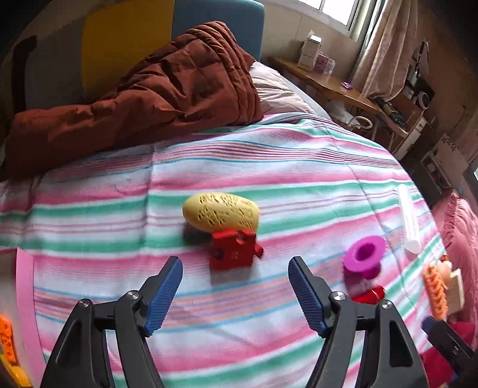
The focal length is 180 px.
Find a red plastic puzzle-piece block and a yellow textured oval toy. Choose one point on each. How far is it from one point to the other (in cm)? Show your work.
Red plastic puzzle-piece block: at (234, 248), depth ≈ 15.4 cm
Yellow textured oval toy: at (209, 212), depth ≈ 16.4 cm
Difference across the image ≈ 3.8 cm
Depth difference = 16.4 - 15.4 = 1.0 cm
Straight-line distance = √(difference across the image² + depth difference²) = √(3.8² + 1.0²) = 3.9 cm
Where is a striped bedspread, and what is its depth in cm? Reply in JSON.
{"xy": [102, 223], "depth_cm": 15.9}
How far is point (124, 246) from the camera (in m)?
0.152
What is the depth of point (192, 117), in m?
0.236
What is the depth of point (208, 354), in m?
0.117
